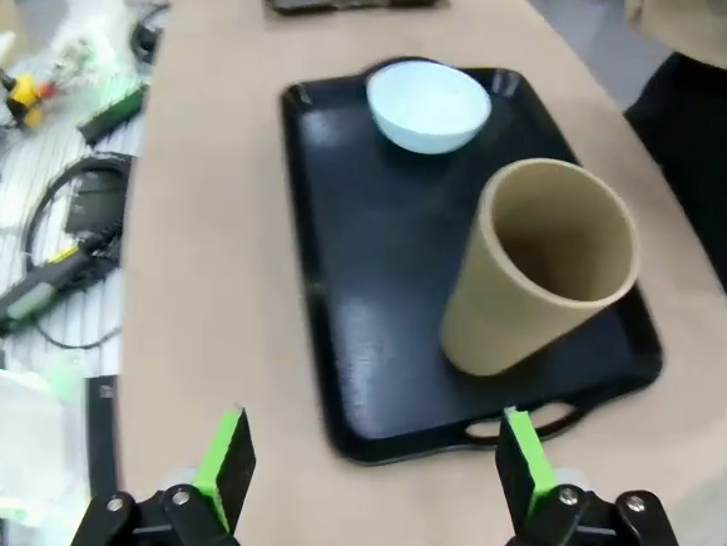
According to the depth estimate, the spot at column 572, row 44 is 209.5 cm from the camera.
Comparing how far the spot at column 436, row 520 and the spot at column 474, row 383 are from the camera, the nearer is the spot at column 436, row 520.
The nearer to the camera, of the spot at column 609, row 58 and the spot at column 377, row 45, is the spot at column 377, row 45.
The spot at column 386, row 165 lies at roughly 43.4 cm from the camera.
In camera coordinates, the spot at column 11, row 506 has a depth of 31.7 cm.
